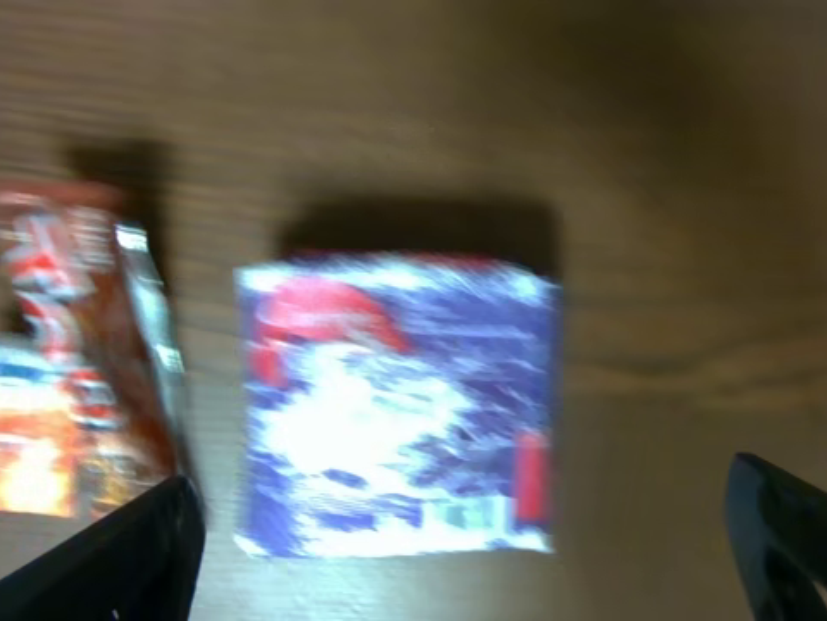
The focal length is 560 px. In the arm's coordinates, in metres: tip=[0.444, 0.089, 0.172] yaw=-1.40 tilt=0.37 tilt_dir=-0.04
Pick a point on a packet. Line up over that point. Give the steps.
Packet: at (402, 344)
Spot straight below the gripper: (423, 379)
Offset right in the picture ≈ -0.008 m
Offset up in the picture ≈ 0.014 m
Picture right, in the arm's axes = (cos(yaw), sin(yaw)) = (cos(-1.40), sin(-1.40)) = (0.170, -0.985)
Picture up, in the arm's axes = (-sin(yaw), cos(yaw)) = (0.985, 0.170)
Move = offset right × picture right + offset up × picture up = -0.008 × (0.170, -0.985) + 0.014 × (0.985, 0.170) = (0.012, 0.010) m
Goal = tip + move = (0.444, 0.089) + (0.012, 0.010) = (0.456, 0.099) m
Length of the move = √(0.012² + 0.010²) = 0.016 m
Lined up before the move (within 0.02 m)? 0.016 < 0.02, so yes
